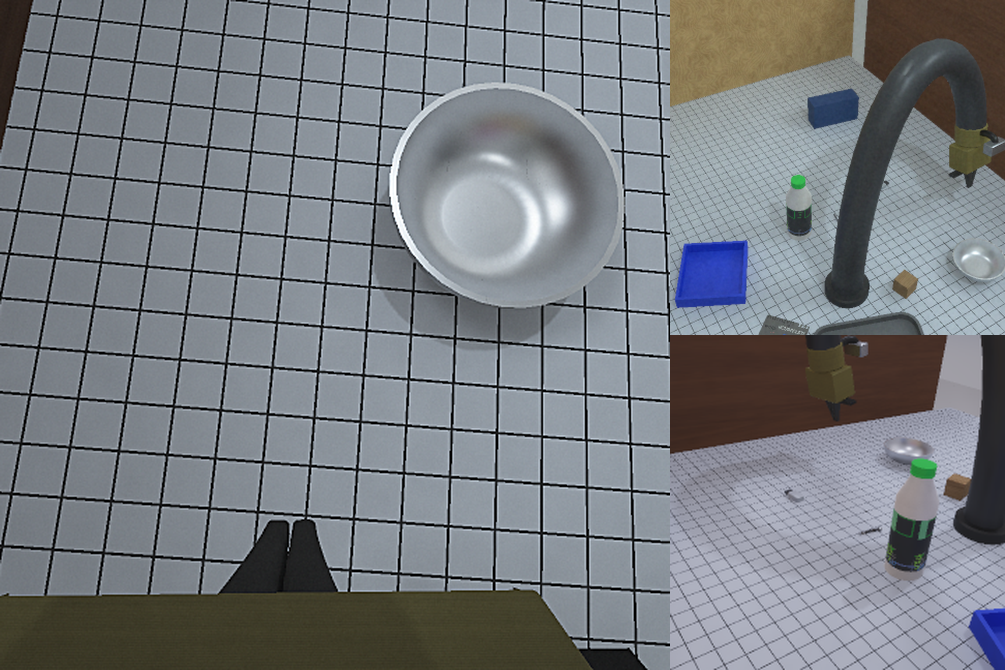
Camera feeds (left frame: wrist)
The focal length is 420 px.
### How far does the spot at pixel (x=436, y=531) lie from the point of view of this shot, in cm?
20.1 cm

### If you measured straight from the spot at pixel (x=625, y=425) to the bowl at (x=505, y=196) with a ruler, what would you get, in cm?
13.2 cm

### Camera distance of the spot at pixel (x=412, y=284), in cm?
21.9 cm

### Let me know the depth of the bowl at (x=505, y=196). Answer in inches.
8.9 in

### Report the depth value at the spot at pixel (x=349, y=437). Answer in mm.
205 mm

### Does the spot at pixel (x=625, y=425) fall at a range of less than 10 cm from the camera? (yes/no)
No

